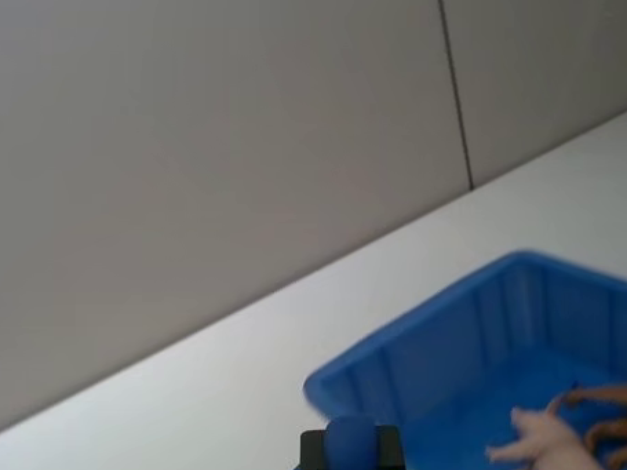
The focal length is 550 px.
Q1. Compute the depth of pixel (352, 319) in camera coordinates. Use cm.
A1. 47.2 cm.

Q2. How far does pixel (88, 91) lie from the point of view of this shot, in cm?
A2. 43.6 cm.

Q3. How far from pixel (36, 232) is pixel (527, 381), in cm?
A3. 38.0 cm.

